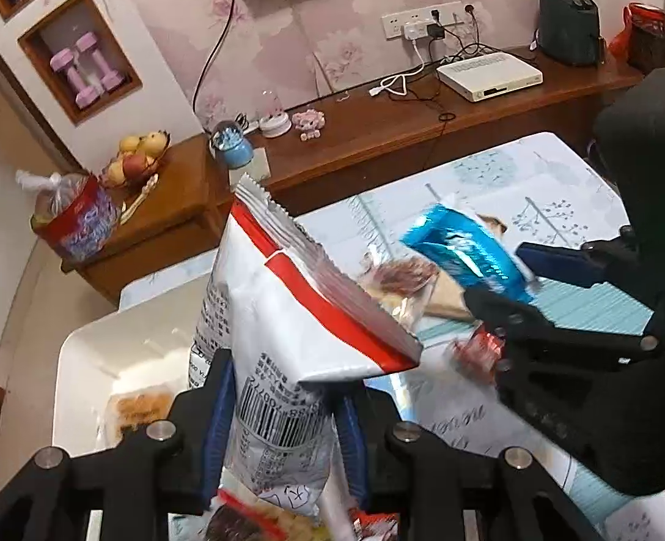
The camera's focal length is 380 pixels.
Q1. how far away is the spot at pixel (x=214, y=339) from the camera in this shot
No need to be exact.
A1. 5 inches

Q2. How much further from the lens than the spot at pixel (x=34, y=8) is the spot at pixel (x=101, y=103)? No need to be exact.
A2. 13 inches

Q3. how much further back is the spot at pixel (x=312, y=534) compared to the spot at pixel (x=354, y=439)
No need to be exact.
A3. 6 inches

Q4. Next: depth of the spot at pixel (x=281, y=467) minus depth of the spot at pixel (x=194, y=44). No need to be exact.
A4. -35 inches

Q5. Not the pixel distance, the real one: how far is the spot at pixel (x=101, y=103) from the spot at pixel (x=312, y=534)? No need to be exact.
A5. 50 inches

